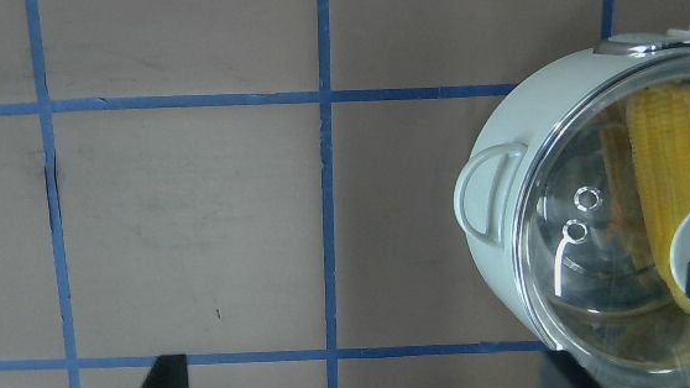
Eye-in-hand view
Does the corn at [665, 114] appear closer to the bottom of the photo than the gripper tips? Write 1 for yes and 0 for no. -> 0
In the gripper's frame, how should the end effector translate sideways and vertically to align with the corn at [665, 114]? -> right: 0.235m, up: 0.064m
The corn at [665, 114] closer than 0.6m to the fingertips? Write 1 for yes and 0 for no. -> 1
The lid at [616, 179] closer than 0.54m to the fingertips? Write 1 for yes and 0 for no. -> 1
